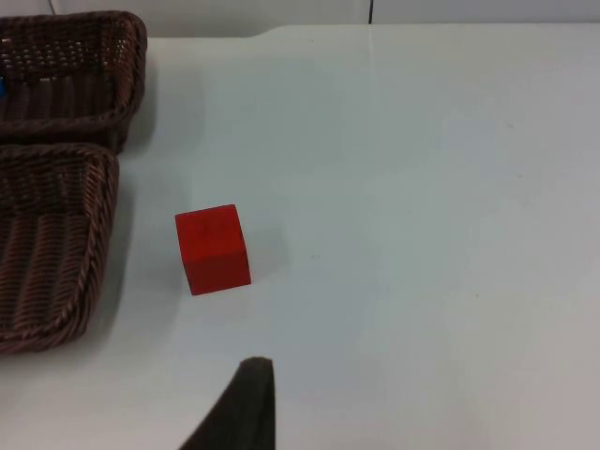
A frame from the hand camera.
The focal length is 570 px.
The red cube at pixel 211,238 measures 4.8 cm across.
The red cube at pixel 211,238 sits 43.9 cm from the camera.
